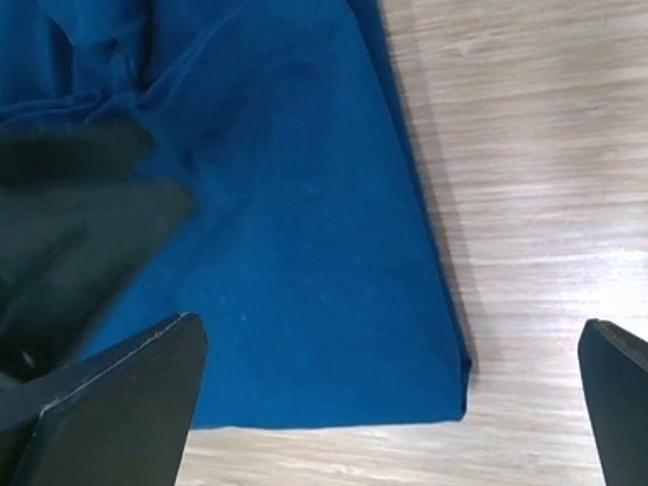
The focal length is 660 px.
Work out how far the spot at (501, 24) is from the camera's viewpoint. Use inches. Roughly 9.6 inches
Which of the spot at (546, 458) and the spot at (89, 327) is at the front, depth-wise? The spot at (89, 327)
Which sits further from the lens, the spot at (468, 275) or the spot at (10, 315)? The spot at (468, 275)
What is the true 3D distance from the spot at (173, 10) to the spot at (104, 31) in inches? Roughly 1.2 inches
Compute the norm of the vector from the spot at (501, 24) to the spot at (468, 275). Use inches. Roughly 4.0 inches
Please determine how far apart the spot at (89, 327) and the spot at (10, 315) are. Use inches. Roughly 0.9 inches
